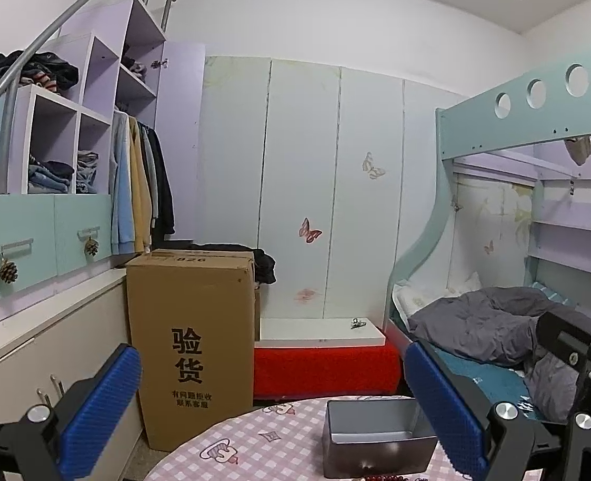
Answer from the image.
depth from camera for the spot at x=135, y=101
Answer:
1.468 m
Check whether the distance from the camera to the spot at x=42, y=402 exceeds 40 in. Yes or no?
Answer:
no
